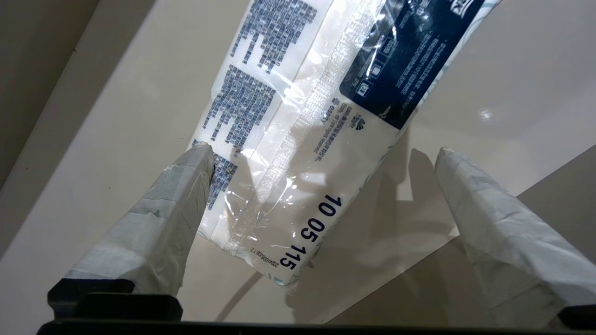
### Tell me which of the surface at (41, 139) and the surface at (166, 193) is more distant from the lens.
the surface at (41, 139)

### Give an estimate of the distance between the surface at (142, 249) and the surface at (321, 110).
approximately 8.5 cm

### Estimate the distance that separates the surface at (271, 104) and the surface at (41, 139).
approximately 19.2 cm

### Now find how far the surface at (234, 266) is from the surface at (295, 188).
approximately 10.5 cm

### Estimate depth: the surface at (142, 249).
approximately 8.1 cm

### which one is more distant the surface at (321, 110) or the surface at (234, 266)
the surface at (234, 266)

